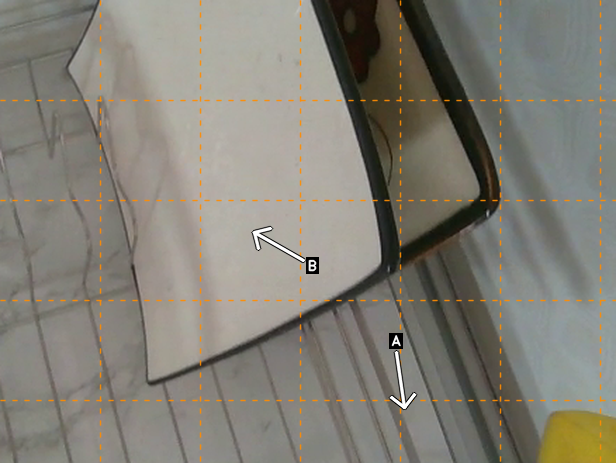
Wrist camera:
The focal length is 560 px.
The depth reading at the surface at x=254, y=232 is twenty-one centimetres.
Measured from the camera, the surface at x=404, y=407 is thirty-five centimetres away.
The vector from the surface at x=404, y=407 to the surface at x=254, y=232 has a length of nineteen centimetres.
